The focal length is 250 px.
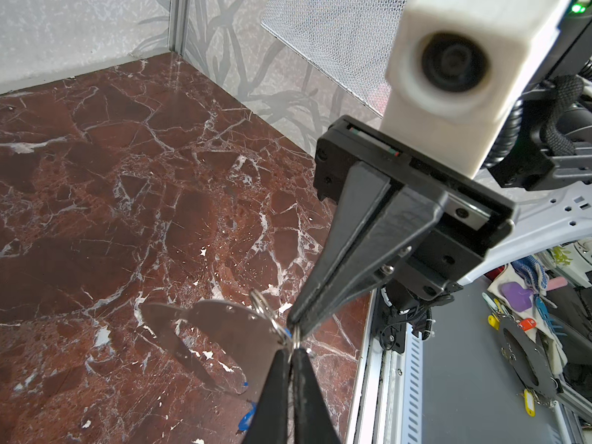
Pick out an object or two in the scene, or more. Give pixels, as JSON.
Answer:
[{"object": "plate", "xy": [221, 326]}]

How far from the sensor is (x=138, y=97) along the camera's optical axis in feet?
1.683

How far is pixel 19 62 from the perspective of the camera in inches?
16.45

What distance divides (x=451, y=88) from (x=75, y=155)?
50.6 cm

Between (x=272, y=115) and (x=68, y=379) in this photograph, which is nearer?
(x=68, y=379)

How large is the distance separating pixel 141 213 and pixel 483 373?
72.6 centimetres

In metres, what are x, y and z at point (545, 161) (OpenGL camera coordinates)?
(0.169, 0.039, -0.172)

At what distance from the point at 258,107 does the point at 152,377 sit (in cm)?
65.6

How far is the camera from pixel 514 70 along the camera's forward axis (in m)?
0.061

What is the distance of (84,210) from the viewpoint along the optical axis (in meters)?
0.351

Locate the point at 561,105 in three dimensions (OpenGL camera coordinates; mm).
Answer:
(166, 68, -159)

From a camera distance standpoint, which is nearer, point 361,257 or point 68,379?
point 361,257

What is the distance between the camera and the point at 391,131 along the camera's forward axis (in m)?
0.131

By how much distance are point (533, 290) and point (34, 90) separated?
3.991 ft

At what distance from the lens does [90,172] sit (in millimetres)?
383

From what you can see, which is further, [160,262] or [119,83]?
[119,83]

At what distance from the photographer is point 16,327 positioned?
26.0 cm

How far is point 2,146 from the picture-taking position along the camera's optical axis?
345 millimetres
